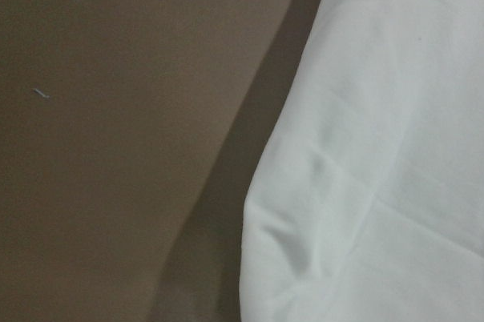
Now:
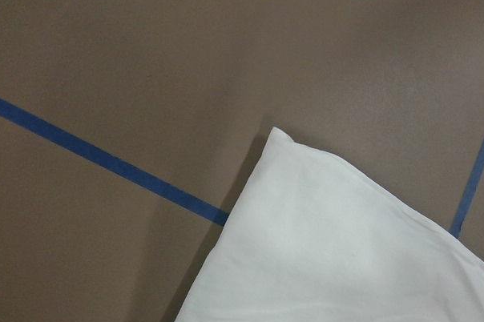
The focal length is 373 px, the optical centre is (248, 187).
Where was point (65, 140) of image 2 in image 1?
out of view
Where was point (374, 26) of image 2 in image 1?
out of view
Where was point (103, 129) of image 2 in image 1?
out of view
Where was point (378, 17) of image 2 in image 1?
out of view
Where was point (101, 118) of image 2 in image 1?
out of view
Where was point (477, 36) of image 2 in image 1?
out of view
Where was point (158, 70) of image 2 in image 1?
out of view
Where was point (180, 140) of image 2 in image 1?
out of view
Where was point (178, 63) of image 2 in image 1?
out of view
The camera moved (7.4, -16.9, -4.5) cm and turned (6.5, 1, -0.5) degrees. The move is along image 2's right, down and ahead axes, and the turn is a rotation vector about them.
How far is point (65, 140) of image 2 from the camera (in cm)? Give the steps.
In image 1: out of view, so can't triangulate
Estimated depth ~ 23.9 cm
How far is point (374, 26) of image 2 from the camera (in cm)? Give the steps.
In image 1: out of view, so can't triangulate
Estimated depth ~ 29.3 cm
